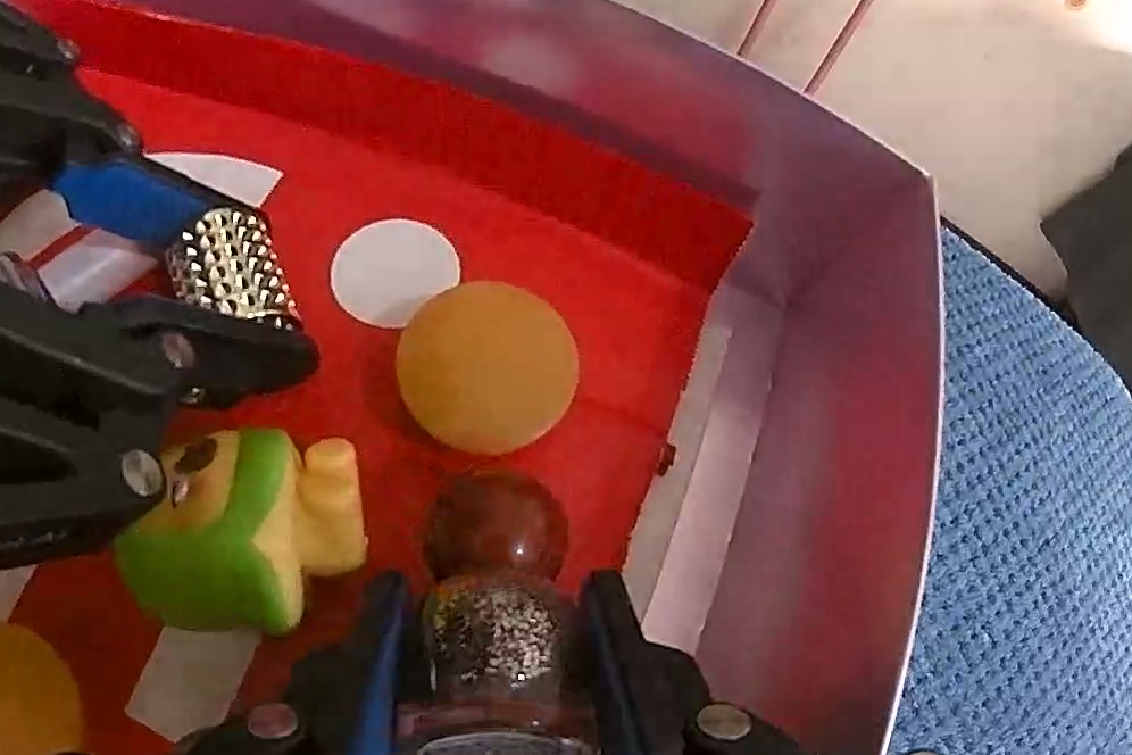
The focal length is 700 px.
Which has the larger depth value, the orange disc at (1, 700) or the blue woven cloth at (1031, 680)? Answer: The more distant is the blue woven cloth.
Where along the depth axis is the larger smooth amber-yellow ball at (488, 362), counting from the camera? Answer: 0.142 metres, roughly.
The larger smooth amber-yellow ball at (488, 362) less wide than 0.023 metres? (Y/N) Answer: N
